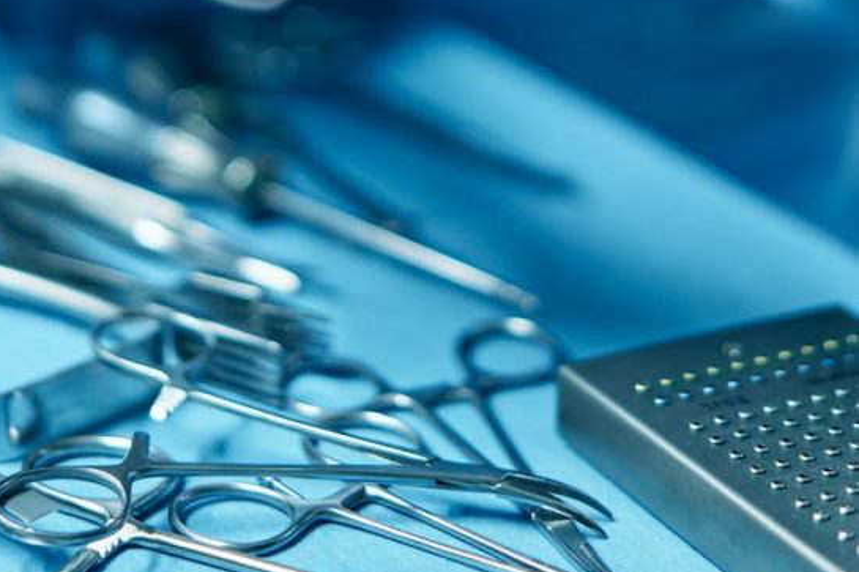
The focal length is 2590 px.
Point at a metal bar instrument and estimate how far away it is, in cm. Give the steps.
Pixel: (230, 180)
Endpoints: (22, 93), (535, 306)
Size in the image = √((535 - 22)² + (306 - 93)²) = 555 px
True size ≈ 16.0 cm
Depth = focal length · true size / size in the image = 2590 · 16.0 / 555 = 74.7 cm
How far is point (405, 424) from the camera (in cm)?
59.8
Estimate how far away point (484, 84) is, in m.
0.85
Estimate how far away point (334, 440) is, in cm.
58.2
